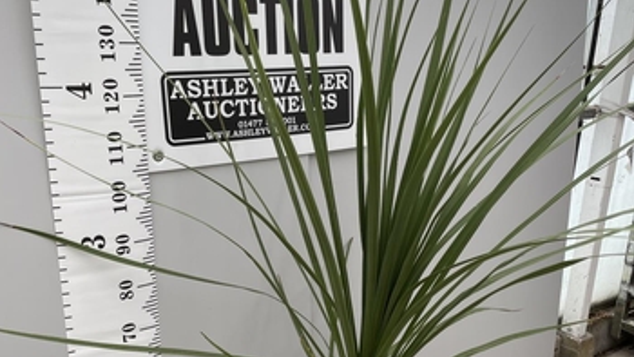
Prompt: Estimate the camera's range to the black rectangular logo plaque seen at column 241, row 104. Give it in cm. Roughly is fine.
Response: Maybe 184 centimetres.

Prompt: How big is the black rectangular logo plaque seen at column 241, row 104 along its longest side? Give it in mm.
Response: Somewhere around 415 millimetres.

